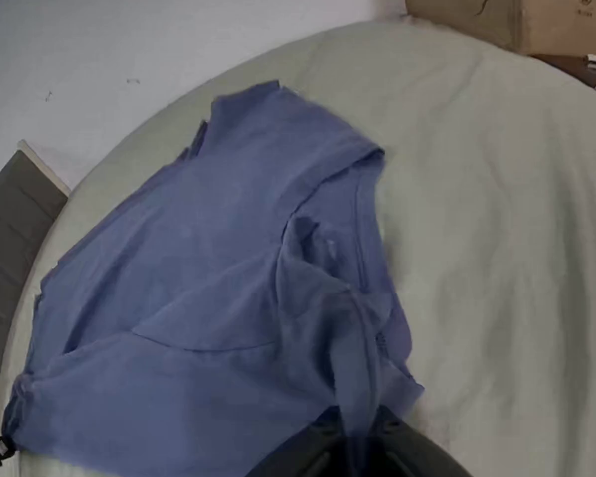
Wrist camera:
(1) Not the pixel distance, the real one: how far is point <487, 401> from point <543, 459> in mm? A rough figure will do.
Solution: Approximately 43 mm.
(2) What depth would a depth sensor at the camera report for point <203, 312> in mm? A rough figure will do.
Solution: Approximately 187 mm.
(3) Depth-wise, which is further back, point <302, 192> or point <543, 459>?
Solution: Point <302, 192>.
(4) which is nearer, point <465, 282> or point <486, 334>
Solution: Point <486, 334>.
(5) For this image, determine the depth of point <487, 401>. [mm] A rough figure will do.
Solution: Approximately 93 mm.
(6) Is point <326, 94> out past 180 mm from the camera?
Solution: Yes.
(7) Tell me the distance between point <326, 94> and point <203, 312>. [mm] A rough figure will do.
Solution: Approximately 315 mm.
